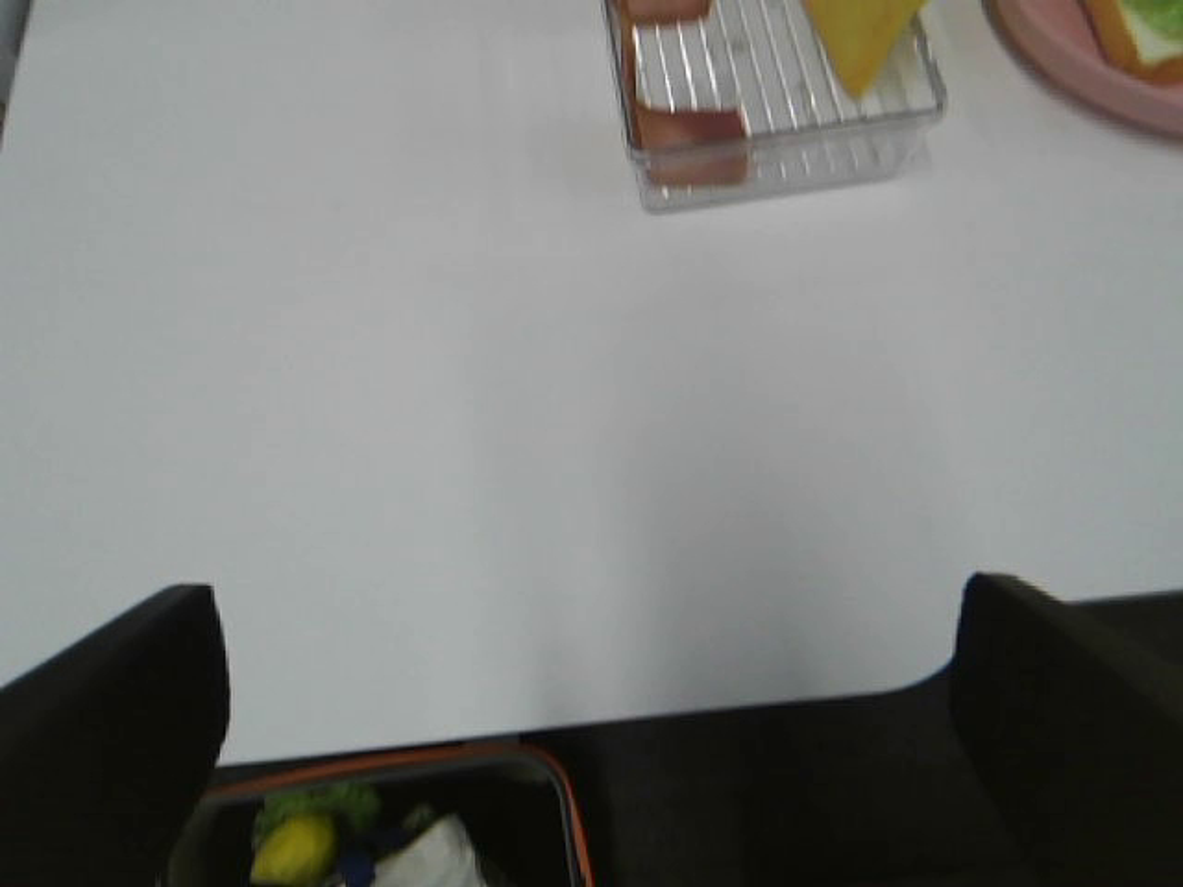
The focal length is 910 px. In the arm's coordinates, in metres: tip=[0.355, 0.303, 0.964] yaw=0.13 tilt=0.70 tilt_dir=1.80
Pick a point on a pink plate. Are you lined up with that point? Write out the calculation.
Pink plate: pixel (1048, 32)
Spot straight below the gripper: (623, 691)
Error right in the picture ≈ 0.194 m
Error up in the picture ≈ 0.286 m
Picture right, in the arm's axes = (cos(yaw), sin(yaw)) = (cos(0.13), sin(0.13)) = (0.992, 0.130)
Picture up, in the arm's axes = (-sin(yaw), cos(yaw)) = (-0.130, 0.992)
Move = error right · picture right + error up · picture up = 0.194 · (0.992, 0.130) + 0.286 · (-0.130, 0.992) = (0.155, 0.309) m
New position = tip + move = (0.355, 0.303) + (0.155, 0.309) = (0.510, 0.612) m
Distance to move = √(0.155² + 0.309²) = 0.346 m
Lined up (within 0.02 m)? 0.346 ≥ 0.02, so no
